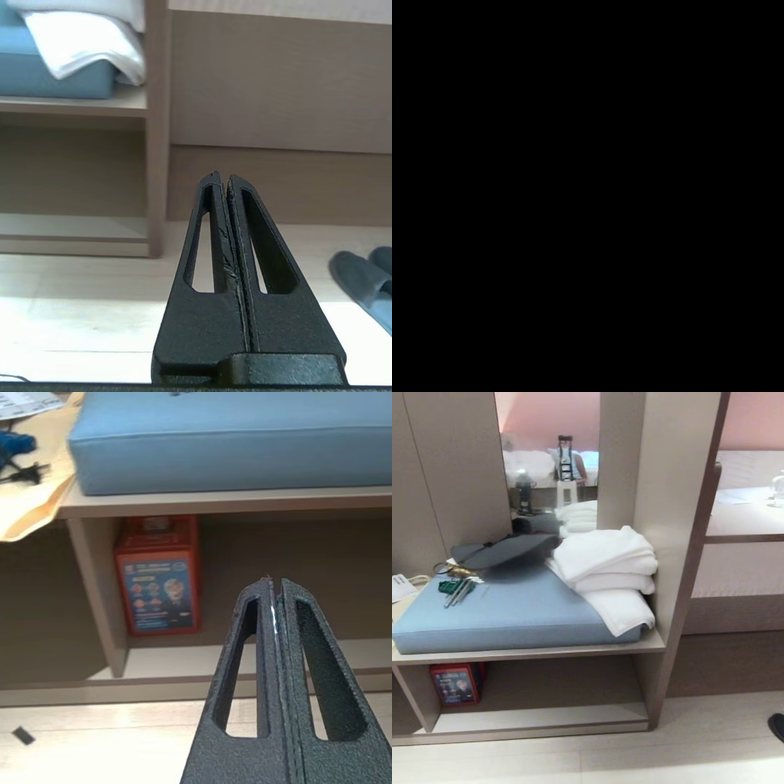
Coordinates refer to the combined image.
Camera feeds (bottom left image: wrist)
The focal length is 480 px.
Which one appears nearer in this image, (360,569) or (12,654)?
(12,654)

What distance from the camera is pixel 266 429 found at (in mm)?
600

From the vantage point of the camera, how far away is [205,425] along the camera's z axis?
60.5 cm

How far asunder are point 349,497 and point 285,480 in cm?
8.8

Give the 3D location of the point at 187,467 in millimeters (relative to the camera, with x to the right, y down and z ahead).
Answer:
(-9, -154, 625)

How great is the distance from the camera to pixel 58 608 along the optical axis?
3.326 feet

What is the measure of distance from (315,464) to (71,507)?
1.060ft

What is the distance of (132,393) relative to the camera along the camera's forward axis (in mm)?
675

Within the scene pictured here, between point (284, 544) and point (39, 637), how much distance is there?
0.58 metres

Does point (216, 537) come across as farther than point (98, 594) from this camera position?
Yes

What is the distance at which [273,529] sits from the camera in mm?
1171

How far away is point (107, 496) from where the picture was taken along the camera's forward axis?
654 millimetres

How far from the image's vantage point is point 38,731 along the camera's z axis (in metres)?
0.87

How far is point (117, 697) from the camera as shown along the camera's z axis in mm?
895

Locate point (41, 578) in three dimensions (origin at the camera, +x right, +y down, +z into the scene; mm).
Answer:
(-338, -19, 1085)

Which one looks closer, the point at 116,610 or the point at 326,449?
the point at 326,449

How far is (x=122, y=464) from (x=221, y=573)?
0.48 meters
